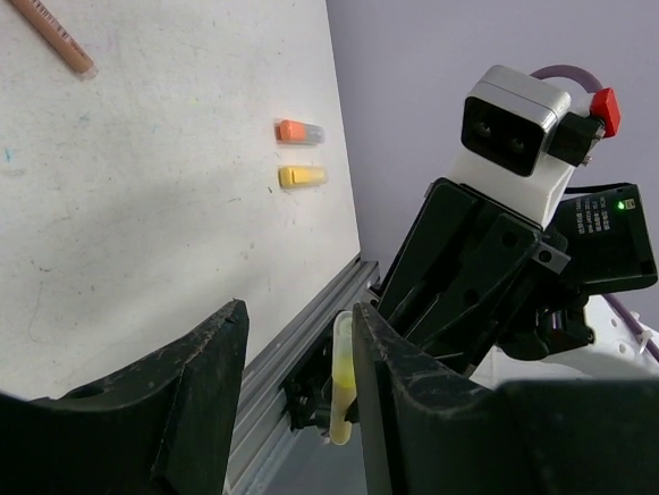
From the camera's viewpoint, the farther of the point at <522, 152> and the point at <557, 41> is the point at <557, 41>.
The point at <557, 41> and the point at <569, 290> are 50.3 cm apart.
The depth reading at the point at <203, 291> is 37.0 cm.
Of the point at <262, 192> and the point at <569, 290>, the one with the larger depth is the point at <262, 192>.
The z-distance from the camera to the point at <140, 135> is 31.2 cm.
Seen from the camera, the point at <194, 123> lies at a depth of 36.9 cm.
